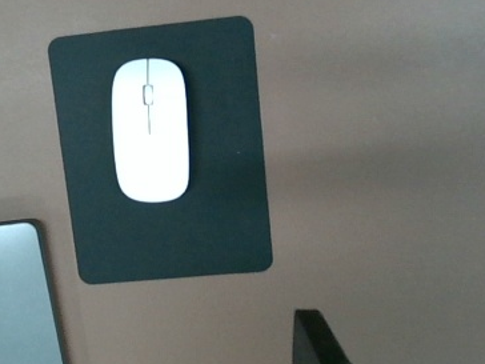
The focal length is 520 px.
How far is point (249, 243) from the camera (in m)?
0.428
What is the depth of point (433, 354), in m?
0.433
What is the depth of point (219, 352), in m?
0.443
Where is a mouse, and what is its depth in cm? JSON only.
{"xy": [149, 88], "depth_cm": 39.7}
